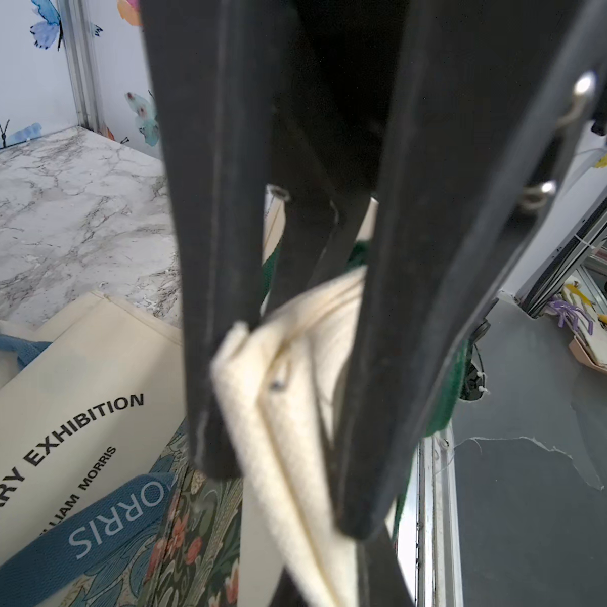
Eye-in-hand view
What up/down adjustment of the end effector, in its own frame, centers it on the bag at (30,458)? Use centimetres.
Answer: 14.3 cm down
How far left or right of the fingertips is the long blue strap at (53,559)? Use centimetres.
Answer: 19.7 cm to the left
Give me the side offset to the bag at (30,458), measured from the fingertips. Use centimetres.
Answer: 25.2 cm to the left
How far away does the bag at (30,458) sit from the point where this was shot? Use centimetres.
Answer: 28.3 cm
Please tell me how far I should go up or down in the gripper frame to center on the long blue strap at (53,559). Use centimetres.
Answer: 16.6 cm down
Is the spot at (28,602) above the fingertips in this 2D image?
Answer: no
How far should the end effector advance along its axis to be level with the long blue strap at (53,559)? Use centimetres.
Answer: 7.6 cm
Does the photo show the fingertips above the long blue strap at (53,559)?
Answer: yes
